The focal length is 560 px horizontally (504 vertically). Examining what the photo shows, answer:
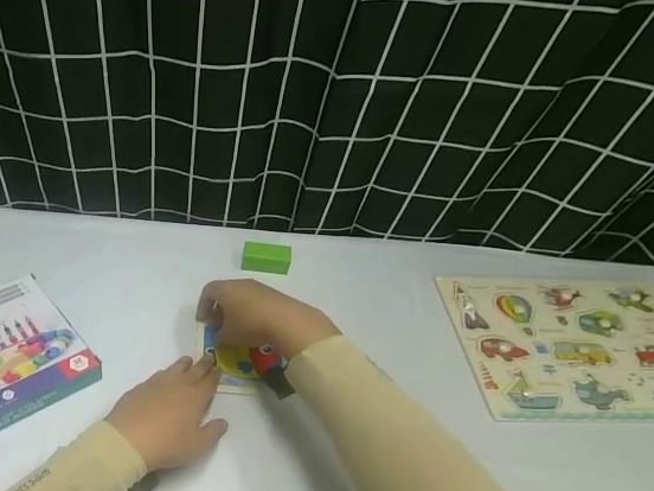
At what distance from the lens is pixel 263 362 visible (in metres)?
0.601

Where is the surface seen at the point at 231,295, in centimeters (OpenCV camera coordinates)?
(-9.6, 5.5, 57.0)

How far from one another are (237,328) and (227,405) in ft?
0.334

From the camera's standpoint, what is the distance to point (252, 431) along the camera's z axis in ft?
1.839

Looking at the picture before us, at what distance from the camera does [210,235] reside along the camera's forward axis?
748 mm

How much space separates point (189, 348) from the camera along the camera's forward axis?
61.8 cm

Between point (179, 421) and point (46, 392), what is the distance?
148 mm

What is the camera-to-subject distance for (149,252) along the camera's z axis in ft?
2.282

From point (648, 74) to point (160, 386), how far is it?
24.43 inches

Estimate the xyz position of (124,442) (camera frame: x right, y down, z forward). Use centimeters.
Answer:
(-16.0, 17.7, 42.2)

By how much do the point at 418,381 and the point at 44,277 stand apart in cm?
46.2

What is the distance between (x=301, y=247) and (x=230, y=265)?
0.394 ft

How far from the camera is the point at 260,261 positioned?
2.370 feet

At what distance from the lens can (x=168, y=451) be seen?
45.5cm

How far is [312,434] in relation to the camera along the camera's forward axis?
56.8 centimetres

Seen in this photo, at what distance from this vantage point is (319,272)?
30.20 inches

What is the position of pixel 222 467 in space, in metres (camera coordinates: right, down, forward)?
(-0.097, 0.239, 0.522)
